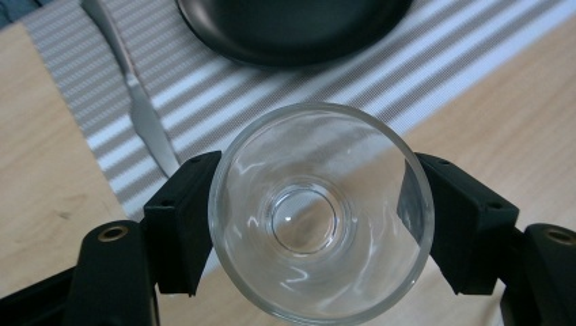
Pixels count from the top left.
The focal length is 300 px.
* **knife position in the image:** (147,122)
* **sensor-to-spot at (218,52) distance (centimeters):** 24
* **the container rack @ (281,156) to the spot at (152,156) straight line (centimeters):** No container rack visible
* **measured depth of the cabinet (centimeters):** Cabinet not found
